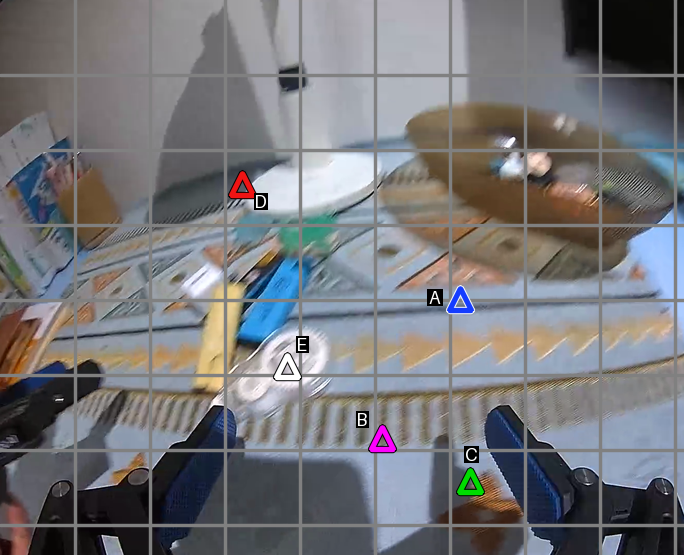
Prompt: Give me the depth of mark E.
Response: 16.9 cm

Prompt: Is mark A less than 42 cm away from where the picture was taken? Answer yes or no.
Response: yes

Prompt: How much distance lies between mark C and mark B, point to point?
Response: 4.8 cm

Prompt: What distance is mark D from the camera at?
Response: 42.8 cm

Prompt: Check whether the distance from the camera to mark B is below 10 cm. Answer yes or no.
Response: no

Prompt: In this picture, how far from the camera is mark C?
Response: 11.4 cm

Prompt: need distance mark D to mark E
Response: 33.6 cm

